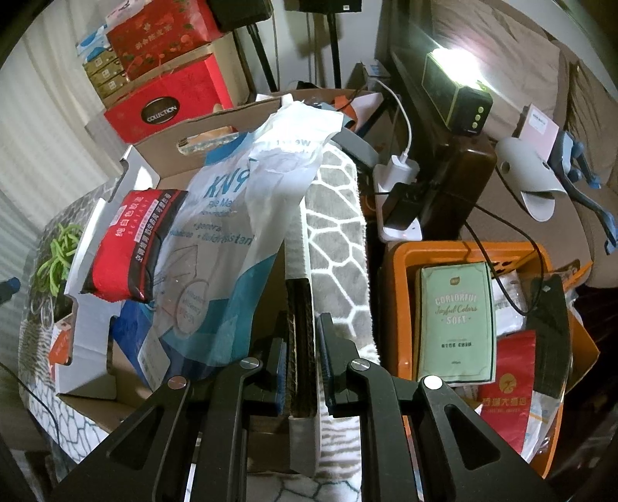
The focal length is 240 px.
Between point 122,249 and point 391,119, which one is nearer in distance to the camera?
point 122,249

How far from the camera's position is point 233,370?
0.072m

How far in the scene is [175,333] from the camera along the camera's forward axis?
10.7 centimetres

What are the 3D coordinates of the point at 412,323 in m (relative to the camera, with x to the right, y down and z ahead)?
(0.110, 0.067, 0.216)

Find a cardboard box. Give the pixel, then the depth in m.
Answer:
[299, 309], 0.098 m

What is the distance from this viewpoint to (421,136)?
319 mm

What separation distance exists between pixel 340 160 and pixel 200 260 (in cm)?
16.8

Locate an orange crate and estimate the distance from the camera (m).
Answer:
(398, 309), 0.209 m

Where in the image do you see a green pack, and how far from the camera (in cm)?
(456, 320), 18.5 cm

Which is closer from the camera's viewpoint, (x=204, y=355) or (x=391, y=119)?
(x=204, y=355)

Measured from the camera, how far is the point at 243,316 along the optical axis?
0.299 ft

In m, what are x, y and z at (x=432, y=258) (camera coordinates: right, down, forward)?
(0.141, 0.001, 0.234)

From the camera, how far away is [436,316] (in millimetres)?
198

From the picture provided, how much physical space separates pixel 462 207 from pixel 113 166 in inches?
33.97

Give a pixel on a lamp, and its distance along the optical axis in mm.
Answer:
(459, 92), 194 mm

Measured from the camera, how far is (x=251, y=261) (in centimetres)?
9.8

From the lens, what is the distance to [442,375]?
168 mm

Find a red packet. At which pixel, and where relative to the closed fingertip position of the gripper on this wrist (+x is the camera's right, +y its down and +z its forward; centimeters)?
(135,247), offset (-11.7, -4.3, 0.6)

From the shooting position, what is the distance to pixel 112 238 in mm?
130

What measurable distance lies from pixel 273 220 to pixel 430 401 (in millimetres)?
90

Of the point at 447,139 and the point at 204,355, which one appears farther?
the point at 447,139

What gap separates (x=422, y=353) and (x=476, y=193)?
0.794ft
